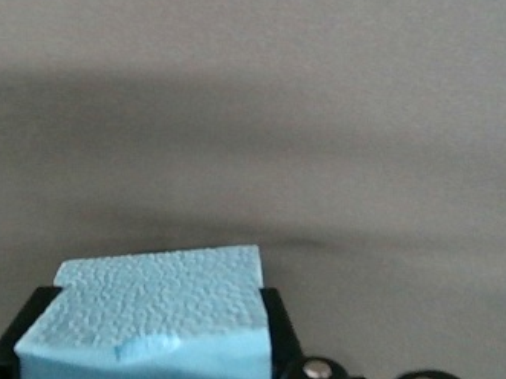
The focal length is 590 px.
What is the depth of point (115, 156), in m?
0.196
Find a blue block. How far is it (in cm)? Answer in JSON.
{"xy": [145, 359], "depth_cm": 11.8}
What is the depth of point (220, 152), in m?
0.192
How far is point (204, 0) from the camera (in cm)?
18.4
